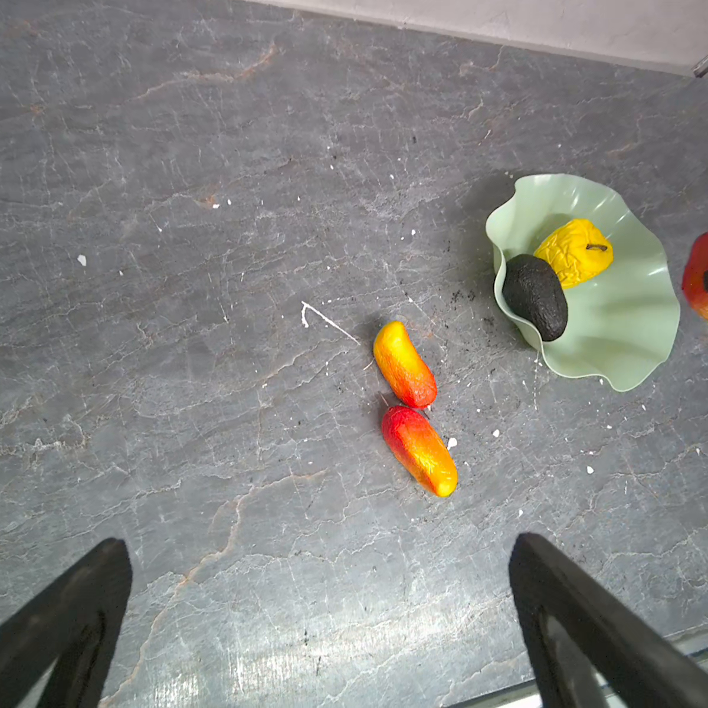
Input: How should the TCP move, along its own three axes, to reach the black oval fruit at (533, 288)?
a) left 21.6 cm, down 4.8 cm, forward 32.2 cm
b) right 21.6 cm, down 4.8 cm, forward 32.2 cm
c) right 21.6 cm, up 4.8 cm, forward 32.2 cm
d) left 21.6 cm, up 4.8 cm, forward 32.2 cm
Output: b
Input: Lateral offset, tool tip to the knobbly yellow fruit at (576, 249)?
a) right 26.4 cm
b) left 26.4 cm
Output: a
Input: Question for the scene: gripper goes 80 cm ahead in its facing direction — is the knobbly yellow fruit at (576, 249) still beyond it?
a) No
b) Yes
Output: a
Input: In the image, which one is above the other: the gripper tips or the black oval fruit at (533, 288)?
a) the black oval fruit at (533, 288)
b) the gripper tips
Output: a
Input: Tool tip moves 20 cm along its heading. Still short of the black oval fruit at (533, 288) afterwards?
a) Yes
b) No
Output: a
